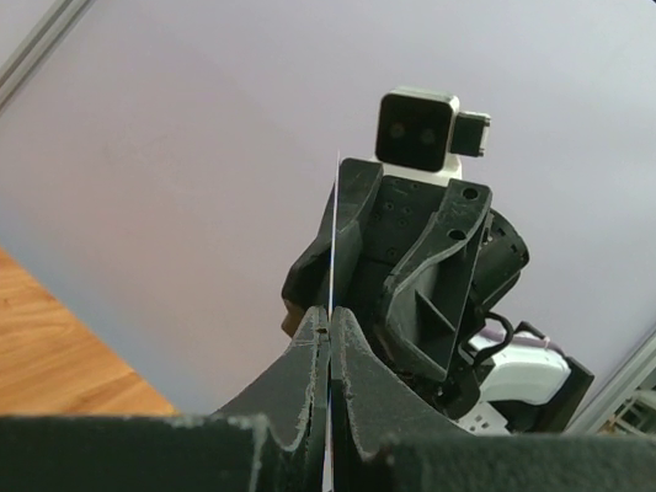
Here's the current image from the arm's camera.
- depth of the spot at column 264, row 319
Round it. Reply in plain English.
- Roughly 82 centimetres.
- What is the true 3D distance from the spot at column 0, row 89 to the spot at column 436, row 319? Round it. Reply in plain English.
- It's about 87 centimetres.
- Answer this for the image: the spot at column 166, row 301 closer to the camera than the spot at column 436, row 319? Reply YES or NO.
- NO
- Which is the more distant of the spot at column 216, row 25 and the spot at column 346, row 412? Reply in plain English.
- The spot at column 216, row 25 is further.
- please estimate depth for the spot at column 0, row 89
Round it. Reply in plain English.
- 84 centimetres, roughly.
